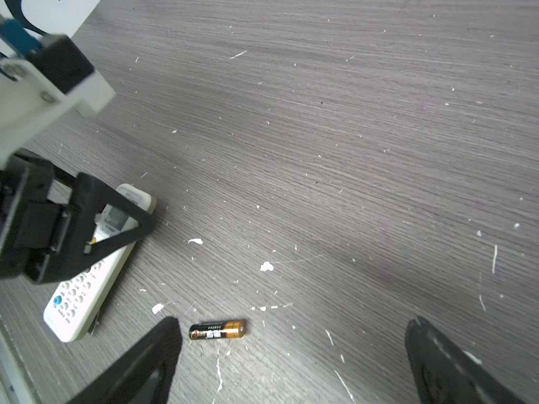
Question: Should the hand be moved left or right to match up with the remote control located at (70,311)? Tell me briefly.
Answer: Left for the remote control located at (70,311).

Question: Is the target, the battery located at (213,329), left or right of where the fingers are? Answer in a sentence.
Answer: It's left for the battery located at (213,329).

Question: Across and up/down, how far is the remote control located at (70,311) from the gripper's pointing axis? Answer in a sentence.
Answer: In gripper coordinates, pointing the fingers straight at the remote control located at (70,311) calls for a shift of 0.195 m to the left and 0.097 m down.

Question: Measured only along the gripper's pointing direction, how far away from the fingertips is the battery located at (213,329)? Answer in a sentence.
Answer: That'd be 0.057 m.

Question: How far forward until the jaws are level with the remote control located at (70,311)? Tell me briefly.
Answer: 0.086 m from the fingertips.

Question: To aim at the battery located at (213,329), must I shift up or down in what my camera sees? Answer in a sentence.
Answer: Shift down, then it points at the battery located at (213,329).

